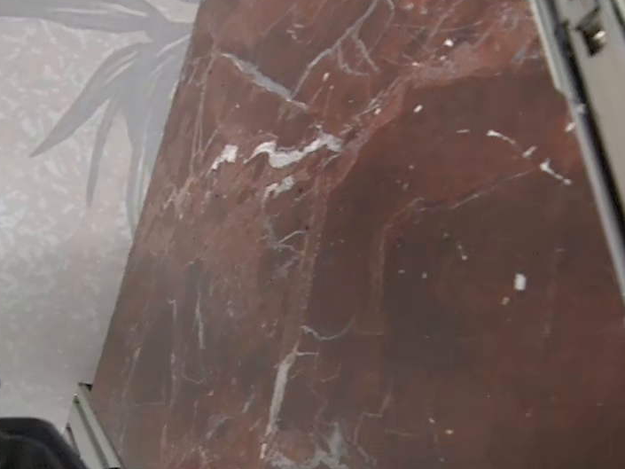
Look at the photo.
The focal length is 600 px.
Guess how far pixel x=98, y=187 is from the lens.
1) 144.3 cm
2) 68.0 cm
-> 2
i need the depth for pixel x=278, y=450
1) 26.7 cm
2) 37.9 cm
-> 1
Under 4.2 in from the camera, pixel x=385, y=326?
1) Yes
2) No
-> 2
